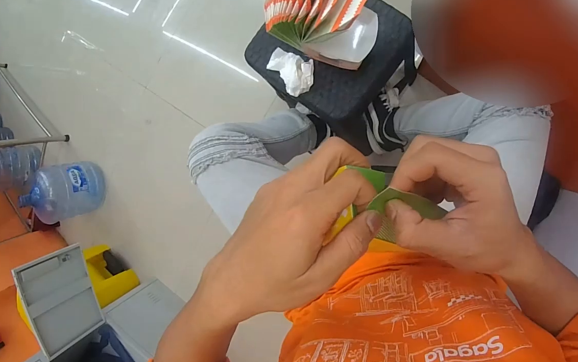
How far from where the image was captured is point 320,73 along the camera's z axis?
619 mm

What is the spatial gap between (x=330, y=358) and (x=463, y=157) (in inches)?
8.23

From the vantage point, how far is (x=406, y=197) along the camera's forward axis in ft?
0.685

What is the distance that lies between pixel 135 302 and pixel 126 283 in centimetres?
10.1

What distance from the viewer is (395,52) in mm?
588

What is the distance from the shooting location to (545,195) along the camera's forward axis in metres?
0.816

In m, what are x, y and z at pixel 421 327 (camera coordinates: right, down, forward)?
(0.137, 0.154, 0.282)

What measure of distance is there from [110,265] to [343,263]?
1543 mm

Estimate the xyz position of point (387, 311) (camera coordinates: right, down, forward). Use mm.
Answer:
(115, 154, 334)

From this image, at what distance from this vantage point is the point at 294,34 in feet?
1.599

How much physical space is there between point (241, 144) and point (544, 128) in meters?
0.538

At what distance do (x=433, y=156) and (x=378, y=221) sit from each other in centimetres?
6.1

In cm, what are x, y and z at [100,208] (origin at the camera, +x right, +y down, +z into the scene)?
(-96.8, 11.7, 138.6)

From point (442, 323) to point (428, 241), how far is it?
0.510ft

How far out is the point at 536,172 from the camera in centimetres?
42.2

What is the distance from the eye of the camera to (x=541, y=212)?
84.1 centimetres

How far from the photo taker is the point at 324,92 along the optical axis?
24.17 inches

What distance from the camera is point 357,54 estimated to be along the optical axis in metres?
0.551
